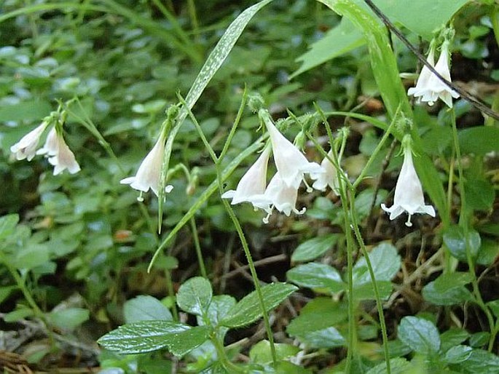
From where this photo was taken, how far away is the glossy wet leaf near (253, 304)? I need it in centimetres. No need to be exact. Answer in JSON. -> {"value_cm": 15}
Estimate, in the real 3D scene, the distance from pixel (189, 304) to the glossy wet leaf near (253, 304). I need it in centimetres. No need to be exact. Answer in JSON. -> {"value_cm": 1}
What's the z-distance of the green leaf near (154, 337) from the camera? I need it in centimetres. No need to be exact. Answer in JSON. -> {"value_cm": 14}
